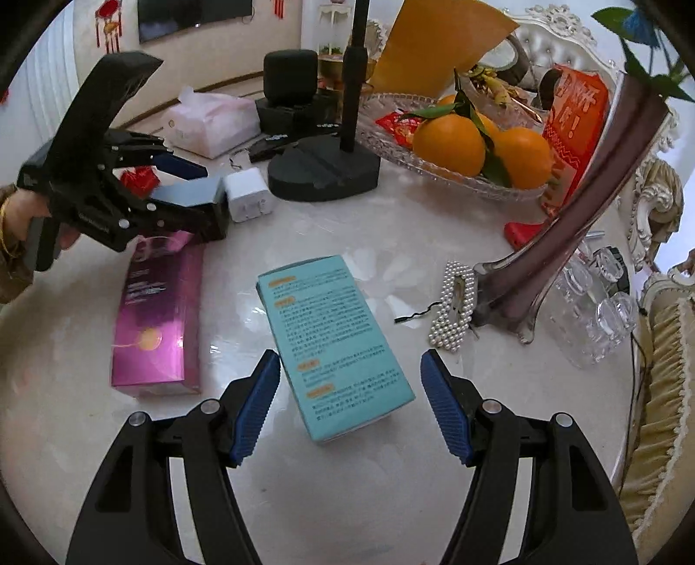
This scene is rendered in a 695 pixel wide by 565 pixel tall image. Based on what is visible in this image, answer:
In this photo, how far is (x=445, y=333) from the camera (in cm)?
16.7

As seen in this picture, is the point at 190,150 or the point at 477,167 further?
the point at 190,150

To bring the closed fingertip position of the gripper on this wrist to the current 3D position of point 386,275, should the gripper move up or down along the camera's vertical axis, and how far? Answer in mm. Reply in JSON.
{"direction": "up", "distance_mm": 45}

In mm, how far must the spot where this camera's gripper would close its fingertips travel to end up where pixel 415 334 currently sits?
61

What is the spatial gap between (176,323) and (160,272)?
4.5 cm

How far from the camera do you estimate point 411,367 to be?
16.0cm

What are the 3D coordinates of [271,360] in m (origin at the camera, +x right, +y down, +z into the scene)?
(-0.033, 0.031, 0.105)

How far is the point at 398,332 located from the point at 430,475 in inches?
3.78

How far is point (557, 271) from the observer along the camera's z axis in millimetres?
141

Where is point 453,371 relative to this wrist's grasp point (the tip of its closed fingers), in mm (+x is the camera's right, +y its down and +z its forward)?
(66, 19, 31)

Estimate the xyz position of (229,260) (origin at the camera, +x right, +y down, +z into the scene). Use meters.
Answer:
(-0.096, -0.021, 0.194)

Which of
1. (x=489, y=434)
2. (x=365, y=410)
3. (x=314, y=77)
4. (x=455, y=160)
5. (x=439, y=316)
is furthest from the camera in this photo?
(x=314, y=77)

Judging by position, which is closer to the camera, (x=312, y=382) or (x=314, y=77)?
(x=312, y=382)

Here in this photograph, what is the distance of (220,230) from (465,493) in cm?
25.7

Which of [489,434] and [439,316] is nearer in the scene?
[489,434]

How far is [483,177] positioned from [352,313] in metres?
0.21

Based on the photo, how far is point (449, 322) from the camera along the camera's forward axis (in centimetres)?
16.9

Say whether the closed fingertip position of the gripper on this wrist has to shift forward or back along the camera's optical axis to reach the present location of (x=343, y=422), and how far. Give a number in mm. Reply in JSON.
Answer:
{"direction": "back", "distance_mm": 33}

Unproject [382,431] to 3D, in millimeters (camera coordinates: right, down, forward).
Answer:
(17, 83, 137)

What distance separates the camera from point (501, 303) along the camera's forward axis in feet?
0.58

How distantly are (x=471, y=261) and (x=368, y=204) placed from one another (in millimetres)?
109

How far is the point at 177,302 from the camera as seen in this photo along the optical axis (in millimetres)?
138

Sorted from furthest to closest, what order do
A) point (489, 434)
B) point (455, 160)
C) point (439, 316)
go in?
point (455, 160), point (439, 316), point (489, 434)

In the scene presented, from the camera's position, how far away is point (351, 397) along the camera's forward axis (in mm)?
102

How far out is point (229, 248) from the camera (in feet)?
0.66

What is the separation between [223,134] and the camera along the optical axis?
0.26 metres

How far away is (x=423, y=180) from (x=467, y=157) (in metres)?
0.08
